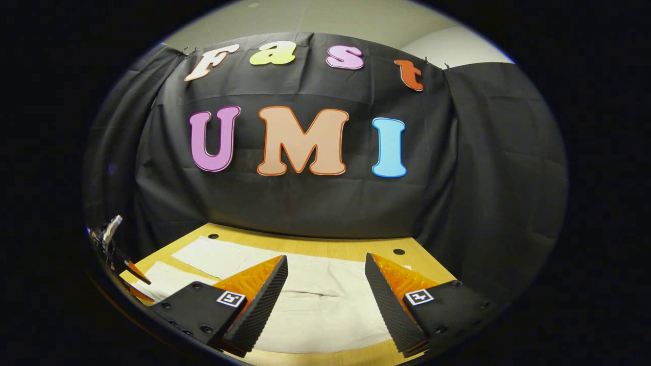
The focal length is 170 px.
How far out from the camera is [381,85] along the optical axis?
0.59 metres

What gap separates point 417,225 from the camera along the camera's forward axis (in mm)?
693

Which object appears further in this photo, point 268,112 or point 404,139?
point 404,139

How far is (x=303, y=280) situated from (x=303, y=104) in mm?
669

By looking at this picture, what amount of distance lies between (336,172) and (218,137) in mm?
489

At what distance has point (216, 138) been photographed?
1.660ft

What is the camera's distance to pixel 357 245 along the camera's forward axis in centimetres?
62.1

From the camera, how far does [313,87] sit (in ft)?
1.78

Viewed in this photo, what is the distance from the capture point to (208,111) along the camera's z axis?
1.562 ft

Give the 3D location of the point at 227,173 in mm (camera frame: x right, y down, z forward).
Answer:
(-375, -44, 544)

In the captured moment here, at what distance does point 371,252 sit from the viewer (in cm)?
57.1

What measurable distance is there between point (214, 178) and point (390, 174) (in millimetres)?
716

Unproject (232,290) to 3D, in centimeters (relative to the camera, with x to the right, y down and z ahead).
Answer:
(-6.2, 8.1, 7.1)

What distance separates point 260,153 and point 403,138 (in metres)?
0.59

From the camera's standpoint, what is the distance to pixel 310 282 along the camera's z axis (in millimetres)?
374

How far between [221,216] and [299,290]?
0.51 m

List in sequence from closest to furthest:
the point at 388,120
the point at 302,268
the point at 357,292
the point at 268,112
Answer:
the point at 357,292 < the point at 302,268 < the point at 268,112 < the point at 388,120

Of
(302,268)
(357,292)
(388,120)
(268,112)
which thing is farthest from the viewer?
(388,120)

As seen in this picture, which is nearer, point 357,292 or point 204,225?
point 357,292

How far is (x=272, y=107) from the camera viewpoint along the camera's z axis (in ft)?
1.69

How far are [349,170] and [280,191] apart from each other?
0.28 meters

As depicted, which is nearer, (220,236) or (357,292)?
(357,292)

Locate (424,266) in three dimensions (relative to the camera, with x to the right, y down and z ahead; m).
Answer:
(0.369, 0.348, 0.443)
